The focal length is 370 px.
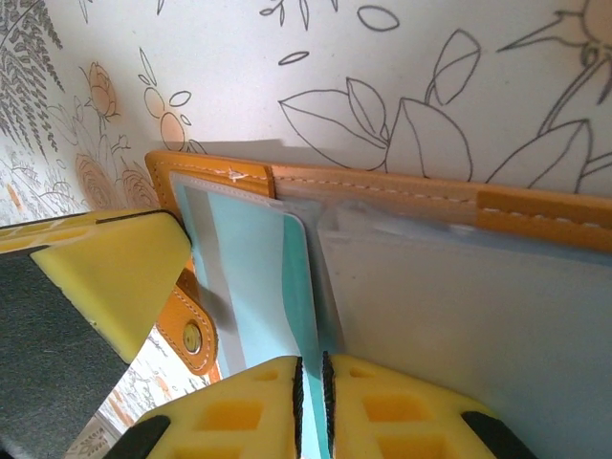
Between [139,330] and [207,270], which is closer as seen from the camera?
[139,330]

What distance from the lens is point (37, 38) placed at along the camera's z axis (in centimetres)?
13.9

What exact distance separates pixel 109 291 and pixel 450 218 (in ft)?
0.26

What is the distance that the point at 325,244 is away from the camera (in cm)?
7.6

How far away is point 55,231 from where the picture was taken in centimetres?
10.2

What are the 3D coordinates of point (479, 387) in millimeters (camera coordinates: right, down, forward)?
(30, 28, 66)

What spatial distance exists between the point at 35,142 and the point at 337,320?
195mm

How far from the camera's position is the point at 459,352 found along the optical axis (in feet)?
0.21

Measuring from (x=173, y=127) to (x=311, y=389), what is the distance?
81mm

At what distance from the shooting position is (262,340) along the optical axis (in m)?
0.11

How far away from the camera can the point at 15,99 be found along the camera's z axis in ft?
0.60

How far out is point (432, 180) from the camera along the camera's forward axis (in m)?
0.06

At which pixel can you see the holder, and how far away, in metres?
(382,182), 0.068 metres

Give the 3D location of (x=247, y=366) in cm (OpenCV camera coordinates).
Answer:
(-2.0, 4.5, 12.2)

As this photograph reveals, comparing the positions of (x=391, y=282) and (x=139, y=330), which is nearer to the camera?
(x=391, y=282)

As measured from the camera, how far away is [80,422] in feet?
0.30

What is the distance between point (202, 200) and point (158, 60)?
39mm
